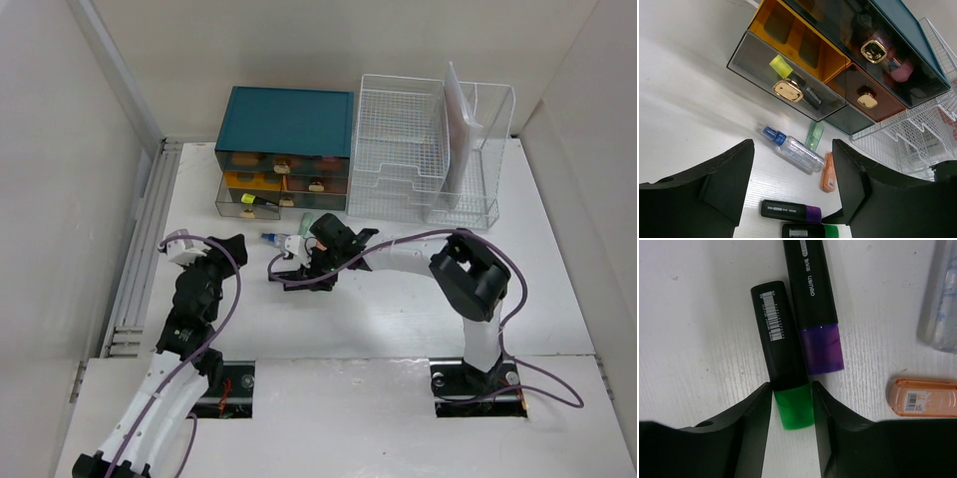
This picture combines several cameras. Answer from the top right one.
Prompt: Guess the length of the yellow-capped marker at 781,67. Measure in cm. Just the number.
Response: 3.3

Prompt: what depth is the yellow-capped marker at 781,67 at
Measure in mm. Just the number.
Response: 290

